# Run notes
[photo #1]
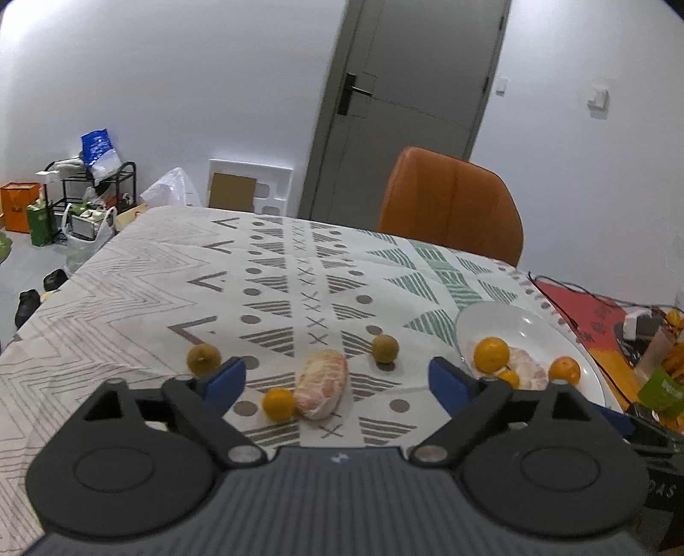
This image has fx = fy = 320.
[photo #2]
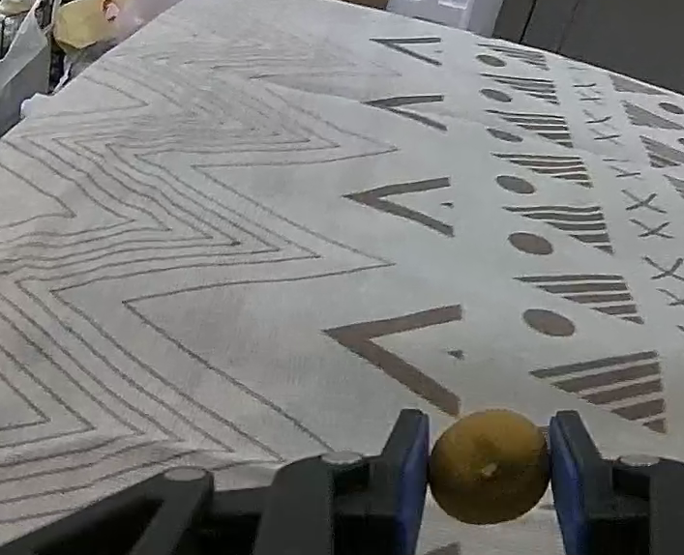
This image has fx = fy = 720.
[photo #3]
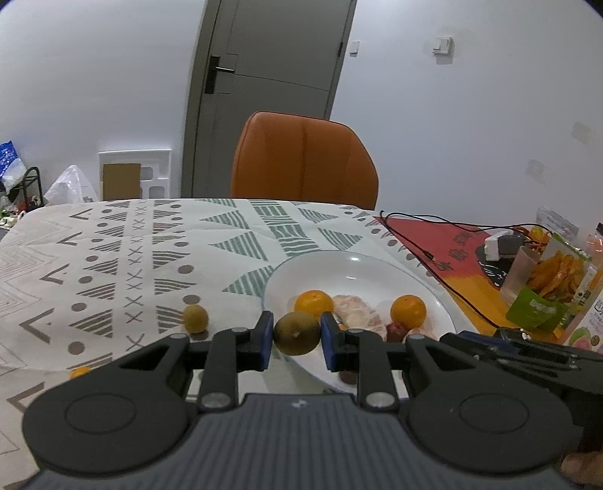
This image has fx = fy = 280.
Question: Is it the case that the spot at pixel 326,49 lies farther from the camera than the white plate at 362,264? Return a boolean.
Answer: True

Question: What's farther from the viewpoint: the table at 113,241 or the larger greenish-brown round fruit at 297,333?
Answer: The table is further away.

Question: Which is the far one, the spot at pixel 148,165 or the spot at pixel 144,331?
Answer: The more distant is the spot at pixel 148,165.

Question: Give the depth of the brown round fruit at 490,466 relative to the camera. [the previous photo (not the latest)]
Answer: 12.3 cm from the camera.

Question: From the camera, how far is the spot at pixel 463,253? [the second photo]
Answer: The depth is 26.7 cm.

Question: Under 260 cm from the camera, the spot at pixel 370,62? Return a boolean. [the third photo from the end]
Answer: True

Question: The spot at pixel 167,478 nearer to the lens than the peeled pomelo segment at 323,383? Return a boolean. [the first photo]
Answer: True

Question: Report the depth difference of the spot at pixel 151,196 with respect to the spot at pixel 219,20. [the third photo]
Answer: Something like 38.6 cm.

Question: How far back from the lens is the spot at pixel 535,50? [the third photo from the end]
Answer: About 101.1 cm.

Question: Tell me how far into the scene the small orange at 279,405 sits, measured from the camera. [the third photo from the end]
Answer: Roughly 21.0 cm from the viewpoint.

